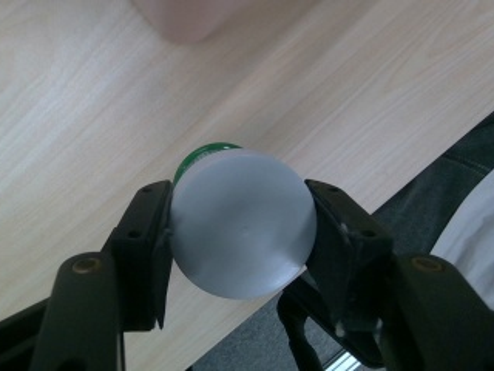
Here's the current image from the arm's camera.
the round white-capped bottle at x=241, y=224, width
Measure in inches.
I'd say 1.6 inches.
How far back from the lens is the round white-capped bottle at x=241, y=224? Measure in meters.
Close to 0.090 meters.
